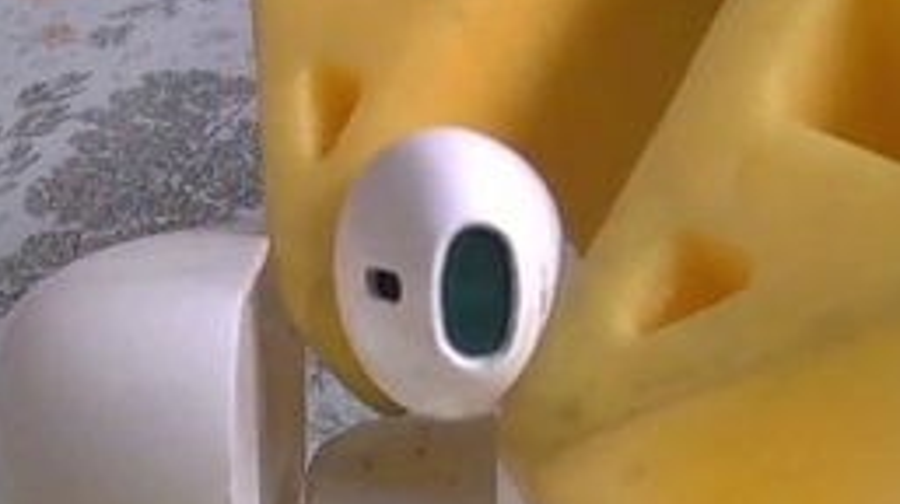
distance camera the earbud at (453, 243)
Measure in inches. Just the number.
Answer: 2.7
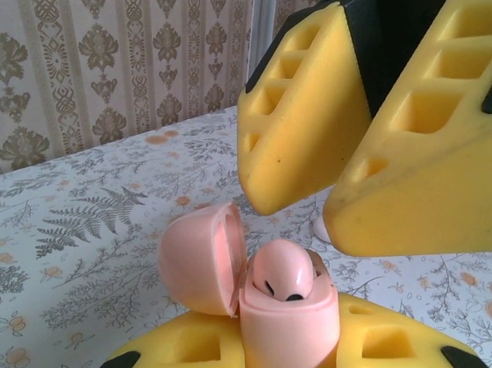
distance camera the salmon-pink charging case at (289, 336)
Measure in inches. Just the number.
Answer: 2.4
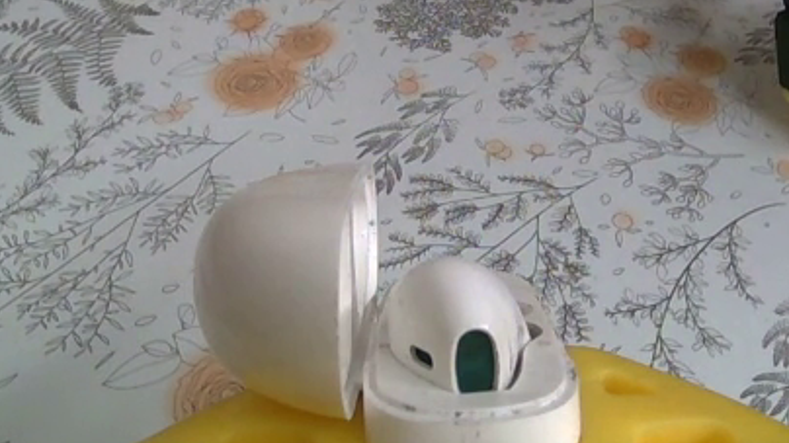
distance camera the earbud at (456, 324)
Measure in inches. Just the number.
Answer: 2.6
